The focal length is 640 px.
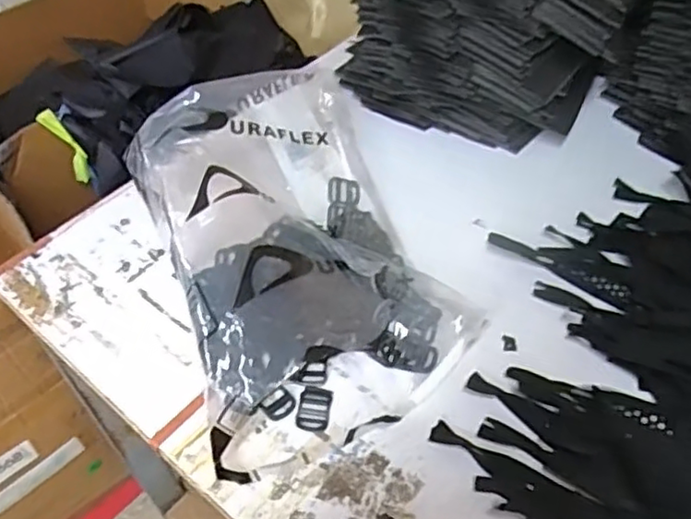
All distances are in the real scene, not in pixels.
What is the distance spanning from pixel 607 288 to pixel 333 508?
314mm

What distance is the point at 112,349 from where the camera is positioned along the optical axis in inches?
22.38

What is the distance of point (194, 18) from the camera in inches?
41.19

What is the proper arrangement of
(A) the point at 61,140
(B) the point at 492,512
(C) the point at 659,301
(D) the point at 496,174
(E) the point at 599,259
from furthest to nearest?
(A) the point at 61,140
(D) the point at 496,174
(E) the point at 599,259
(C) the point at 659,301
(B) the point at 492,512

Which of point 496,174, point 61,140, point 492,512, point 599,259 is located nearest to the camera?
point 492,512

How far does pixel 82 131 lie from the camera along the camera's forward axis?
985 mm

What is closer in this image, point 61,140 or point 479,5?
point 479,5

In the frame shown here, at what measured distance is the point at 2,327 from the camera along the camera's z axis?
2.687 feet

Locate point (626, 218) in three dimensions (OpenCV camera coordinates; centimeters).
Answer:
(27.3, -4.0, 62.6)

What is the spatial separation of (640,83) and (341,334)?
428 millimetres

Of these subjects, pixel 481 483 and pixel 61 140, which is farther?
pixel 61 140

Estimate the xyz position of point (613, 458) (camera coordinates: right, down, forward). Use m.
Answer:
(0.200, 0.148, 0.480)

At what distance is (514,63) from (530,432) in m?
0.360

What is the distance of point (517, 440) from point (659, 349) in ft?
0.468

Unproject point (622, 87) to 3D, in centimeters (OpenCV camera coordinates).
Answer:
(32.1, -20.0, 74.9)

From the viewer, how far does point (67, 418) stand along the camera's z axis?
3.241ft

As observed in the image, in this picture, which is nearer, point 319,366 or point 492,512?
point 492,512

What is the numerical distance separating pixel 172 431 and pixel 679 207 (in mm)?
514

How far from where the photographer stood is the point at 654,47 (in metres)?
0.659

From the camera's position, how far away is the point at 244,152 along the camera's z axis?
665 millimetres

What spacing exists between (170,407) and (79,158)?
0.670m

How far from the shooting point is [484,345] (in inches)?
21.91

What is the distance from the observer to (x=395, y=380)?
0.534m
